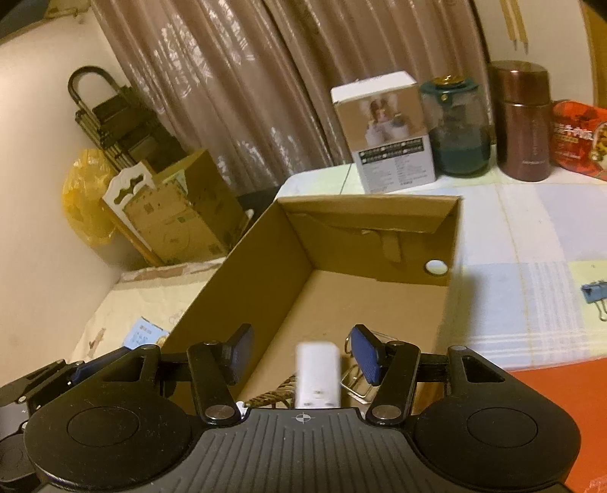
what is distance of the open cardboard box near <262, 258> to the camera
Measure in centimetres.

I'd say 32.7 centimetres.

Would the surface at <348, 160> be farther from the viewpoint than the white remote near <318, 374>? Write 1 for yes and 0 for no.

1

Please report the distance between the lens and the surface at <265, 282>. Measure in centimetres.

Maybe 33.4 centimetres.

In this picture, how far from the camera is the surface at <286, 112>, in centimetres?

Approximately 133.3 centimetres.

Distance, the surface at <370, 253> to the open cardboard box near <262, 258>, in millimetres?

125 millimetres or so.

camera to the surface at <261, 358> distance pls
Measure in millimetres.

I'd estimate 337 millimetres.

